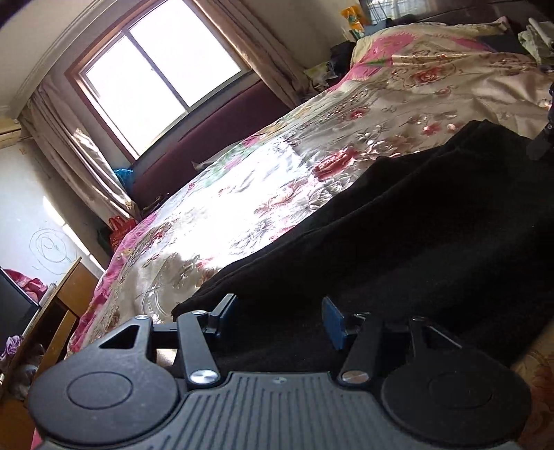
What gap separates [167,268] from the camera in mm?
463

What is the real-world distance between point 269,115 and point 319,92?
1.543 ft

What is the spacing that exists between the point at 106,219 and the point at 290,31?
2.366 meters

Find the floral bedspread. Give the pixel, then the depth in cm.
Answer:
(277,193), 45.8 cm

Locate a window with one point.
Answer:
[159,75]

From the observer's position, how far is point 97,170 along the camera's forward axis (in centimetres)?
184.6

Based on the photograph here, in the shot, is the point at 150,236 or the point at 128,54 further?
the point at 128,54

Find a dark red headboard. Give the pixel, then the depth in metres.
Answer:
(221,138), 2.027 metres

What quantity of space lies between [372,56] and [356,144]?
74.9cm

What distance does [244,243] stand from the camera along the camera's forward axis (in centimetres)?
36.6

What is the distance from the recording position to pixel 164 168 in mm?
2031

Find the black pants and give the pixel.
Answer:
(416, 228)

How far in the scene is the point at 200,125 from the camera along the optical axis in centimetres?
197.7

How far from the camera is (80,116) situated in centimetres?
173.3

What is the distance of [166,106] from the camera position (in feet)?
6.661

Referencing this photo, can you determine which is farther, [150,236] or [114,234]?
[114,234]

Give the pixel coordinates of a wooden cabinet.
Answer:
(52,318)

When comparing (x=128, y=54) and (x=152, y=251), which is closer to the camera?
(x=152, y=251)

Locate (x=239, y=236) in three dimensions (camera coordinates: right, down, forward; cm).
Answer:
(-6.2, -0.6, 39.8)

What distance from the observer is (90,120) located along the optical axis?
1791 millimetres

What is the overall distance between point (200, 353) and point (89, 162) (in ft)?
8.281

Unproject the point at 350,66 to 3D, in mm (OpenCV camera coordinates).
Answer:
(424, -1039, 1249)
